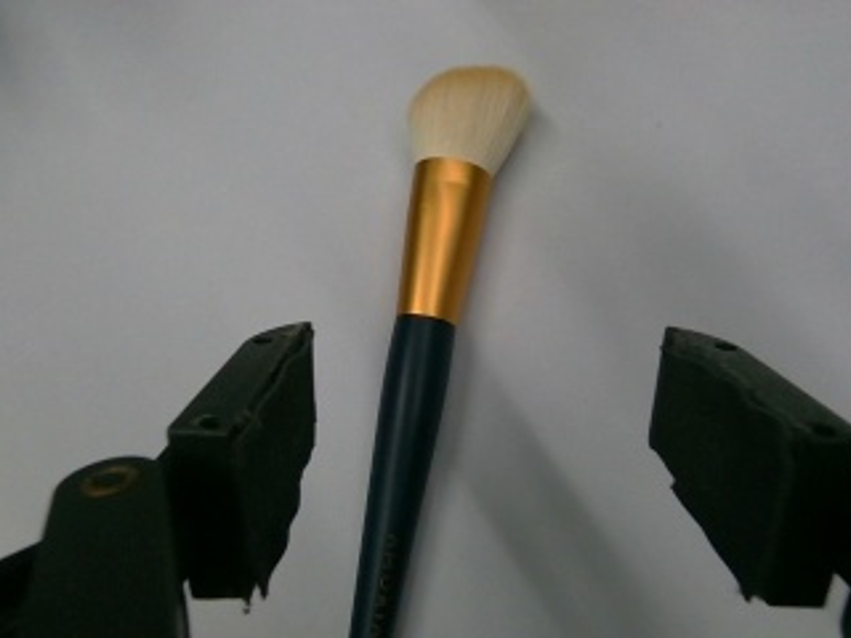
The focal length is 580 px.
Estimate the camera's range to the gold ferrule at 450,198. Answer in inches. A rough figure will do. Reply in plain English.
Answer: The gold ferrule at 450,198 has a depth from the camera of 6 inches.
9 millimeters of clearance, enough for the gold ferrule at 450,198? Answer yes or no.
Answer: No
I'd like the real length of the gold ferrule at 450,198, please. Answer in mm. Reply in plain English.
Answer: Physically, the gold ferrule at 450,198 is about 44 millimeters in length.
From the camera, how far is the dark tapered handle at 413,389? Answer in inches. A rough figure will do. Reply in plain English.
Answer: Measured from the camera, the dark tapered handle at 413,389 is 6 inches away.
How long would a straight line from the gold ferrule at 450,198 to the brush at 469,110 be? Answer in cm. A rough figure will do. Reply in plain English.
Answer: Taking depth into account, the gold ferrule at 450,198 and the brush at 469,110 are 3 centimeters apart.
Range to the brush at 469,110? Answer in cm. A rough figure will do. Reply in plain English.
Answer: From the viewpoint of this photo, the brush at 469,110 is 16 centimeters away.
